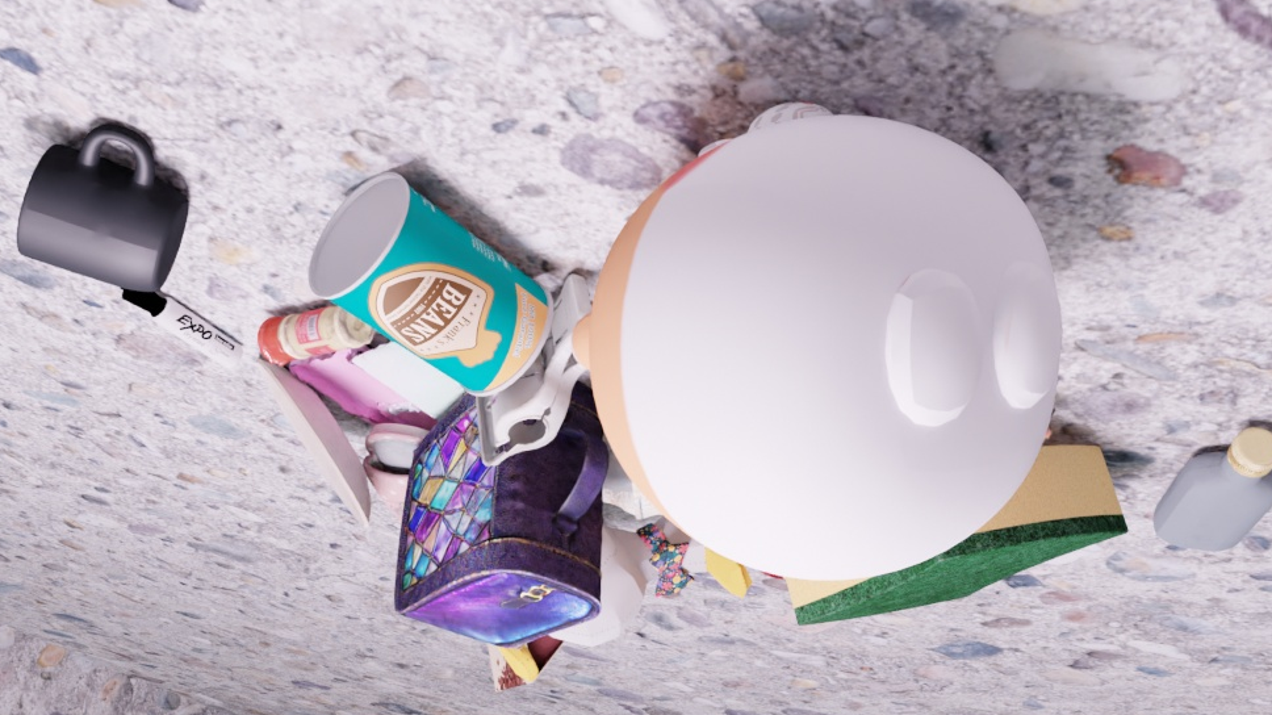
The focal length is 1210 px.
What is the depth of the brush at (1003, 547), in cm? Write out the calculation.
Edge pixels: (792, 606), (1111, 478)
Real size across the line of sight ≈ 29.4 cm
Size in the image = √((1111 − 792)² + (606 − 478)²) = 344 px
Depth = focal length × real size ÷ size in the image = 1210 × 29.4 ÷ 344 = 103.4 cm
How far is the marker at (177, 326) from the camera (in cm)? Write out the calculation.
Edge pixels: (124, 289), (238, 366)
Real size across the line of sight ≈ 12.3 cm
Size in the image = √((238 − 124)² + (366 − 289)²) = 138 px
Depth = focal length × real size ÷ size in the image = 1210 × 12.3 ÷ 138 = 107.8 cm
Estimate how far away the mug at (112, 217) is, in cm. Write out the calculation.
Edge pixels: (30, 179), (184, 230)
Real size across the line of sight ≈ 11.7 cm
Size in the image = √((184 − 30)² + (230 − 179)²) = 162 px
Depth = focal length × real size ÷ size in the image = 1210 × 11.7 ÷ 162 = 87.4 cm
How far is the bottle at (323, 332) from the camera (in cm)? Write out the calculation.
Edge pixels: (260, 354), (372, 328)
Real size across the line of sight ≈ 9.8 cm
Size in the image = √((372 − 260)² + (354 − 328)²) = 115 px
Depth = focal length × real size ÷ size in the image = 1210 × 9.8 ÷ 115 = 103.1 cm
